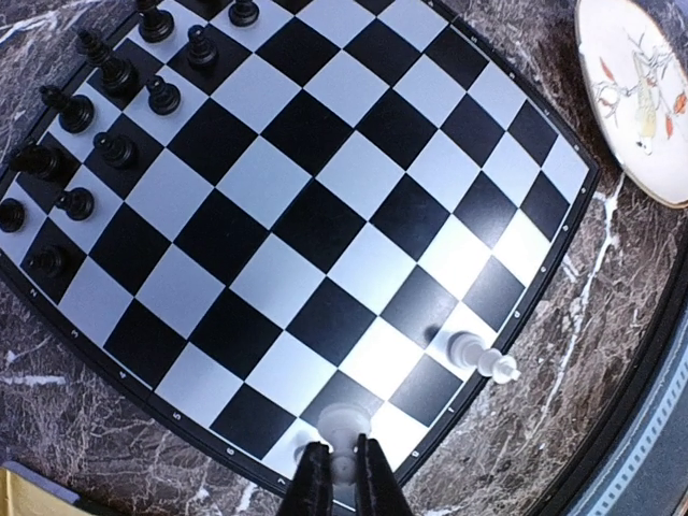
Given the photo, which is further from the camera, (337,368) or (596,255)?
(596,255)

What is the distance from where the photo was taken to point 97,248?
0.149 m

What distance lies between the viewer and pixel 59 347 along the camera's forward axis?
160 millimetres

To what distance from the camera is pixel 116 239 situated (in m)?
0.151

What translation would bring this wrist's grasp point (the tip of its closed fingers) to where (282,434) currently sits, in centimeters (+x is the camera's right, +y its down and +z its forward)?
(-2.8, 3.2, 7.4)

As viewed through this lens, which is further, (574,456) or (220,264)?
(574,456)

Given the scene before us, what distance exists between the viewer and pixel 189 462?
0.569 feet

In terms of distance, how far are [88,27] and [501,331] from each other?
300mm

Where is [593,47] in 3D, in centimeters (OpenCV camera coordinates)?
(20.3, -16.6, 20.6)

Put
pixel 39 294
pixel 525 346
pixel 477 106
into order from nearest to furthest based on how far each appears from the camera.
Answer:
1. pixel 39 294
2. pixel 477 106
3. pixel 525 346

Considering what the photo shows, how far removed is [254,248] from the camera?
0.162 m

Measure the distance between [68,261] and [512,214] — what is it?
0.758 ft

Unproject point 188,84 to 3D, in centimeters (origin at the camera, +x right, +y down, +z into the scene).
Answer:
(-7.0, -8.4, 15.4)

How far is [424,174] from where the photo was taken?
17.6cm

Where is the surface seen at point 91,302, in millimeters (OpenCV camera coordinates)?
(-115, 21, 149)

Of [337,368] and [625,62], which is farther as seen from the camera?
[625,62]

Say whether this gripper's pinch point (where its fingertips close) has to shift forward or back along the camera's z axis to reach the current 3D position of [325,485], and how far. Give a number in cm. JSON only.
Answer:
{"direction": "back", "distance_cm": 1.9}

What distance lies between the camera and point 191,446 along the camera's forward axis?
6.85 inches

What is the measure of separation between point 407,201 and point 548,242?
0.306ft

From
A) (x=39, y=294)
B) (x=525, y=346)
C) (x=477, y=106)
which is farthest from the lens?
(x=525, y=346)

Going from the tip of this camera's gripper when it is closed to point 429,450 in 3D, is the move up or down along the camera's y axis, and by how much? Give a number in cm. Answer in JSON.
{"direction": "down", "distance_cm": 5.1}

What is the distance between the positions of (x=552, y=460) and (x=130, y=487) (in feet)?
0.956

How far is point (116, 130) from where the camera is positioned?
0.149 m

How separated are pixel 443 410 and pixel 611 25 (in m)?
0.339

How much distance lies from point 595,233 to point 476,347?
0.464 feet

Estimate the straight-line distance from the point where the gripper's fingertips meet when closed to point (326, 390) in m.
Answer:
0.078

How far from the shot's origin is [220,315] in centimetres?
16.0
